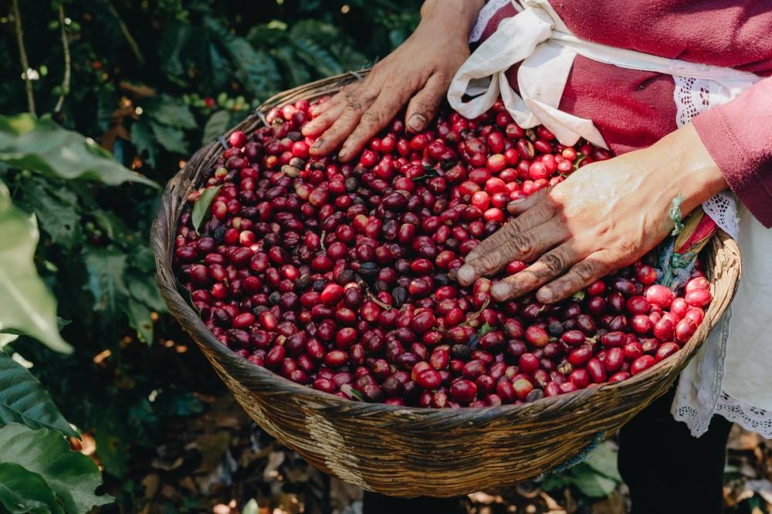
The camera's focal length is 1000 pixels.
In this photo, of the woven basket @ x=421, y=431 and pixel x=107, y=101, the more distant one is pixel x=107, y=101.
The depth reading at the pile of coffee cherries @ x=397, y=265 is 80.8 cm.
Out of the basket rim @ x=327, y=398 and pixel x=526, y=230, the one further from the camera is pixel x=526, y=230.
